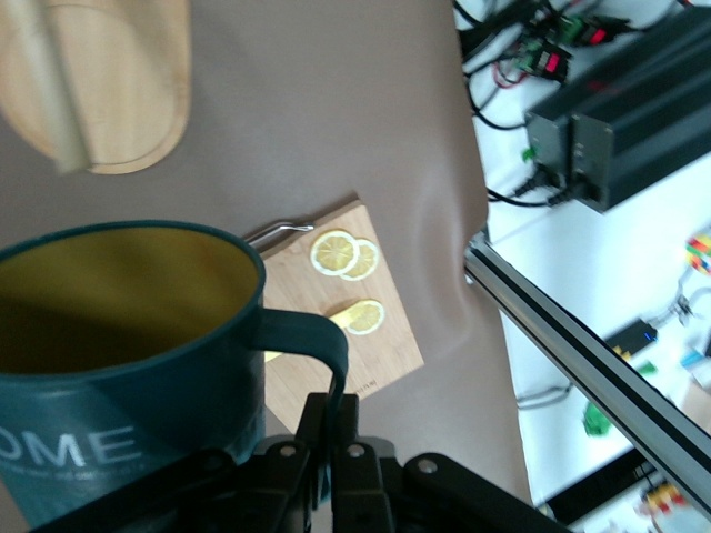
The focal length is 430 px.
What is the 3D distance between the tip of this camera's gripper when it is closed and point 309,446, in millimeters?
42

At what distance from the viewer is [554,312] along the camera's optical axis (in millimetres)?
492

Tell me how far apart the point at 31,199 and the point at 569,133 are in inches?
21.78

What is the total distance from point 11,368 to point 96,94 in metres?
0.293

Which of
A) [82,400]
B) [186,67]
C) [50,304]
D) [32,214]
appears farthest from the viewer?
[32,214]

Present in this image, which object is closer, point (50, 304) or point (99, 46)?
point (50, 304)

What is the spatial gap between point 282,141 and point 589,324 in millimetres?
759

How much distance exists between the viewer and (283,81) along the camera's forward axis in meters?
0.400

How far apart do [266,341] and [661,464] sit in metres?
0.406

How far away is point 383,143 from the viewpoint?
473mm

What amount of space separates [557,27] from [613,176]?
173mm

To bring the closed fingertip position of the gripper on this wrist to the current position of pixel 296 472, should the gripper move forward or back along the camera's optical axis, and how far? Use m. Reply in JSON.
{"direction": "back", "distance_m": 0.056}

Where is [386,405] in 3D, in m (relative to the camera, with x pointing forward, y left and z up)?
(0.757, -0.048, -0.237)

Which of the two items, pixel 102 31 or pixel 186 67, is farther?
pixel 186 67

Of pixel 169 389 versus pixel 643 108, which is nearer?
pixel 169 389

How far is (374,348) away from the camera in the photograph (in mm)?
634

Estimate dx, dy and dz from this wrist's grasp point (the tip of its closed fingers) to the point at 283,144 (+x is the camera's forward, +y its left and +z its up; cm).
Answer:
(26.9, 6.5, 18.9)

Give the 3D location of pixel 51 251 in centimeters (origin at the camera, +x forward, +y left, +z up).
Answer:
(13.6, 9.8, 0.6)

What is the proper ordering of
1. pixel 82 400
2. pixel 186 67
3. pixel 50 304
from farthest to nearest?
pixel 186 67 → pixel 50 304 → pixel 82 400

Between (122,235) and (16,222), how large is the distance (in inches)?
12.84

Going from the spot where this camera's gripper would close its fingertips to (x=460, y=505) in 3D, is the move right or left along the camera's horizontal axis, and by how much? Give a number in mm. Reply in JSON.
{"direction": "right", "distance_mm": 33}

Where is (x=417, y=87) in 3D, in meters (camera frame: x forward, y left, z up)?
(0.451, -0.061, 0.194)

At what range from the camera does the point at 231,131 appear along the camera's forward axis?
40.8 centimetres

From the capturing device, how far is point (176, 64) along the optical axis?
35.1 cm

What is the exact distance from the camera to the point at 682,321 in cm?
103.3

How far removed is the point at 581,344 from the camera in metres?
0.453

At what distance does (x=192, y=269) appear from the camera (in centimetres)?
15.5
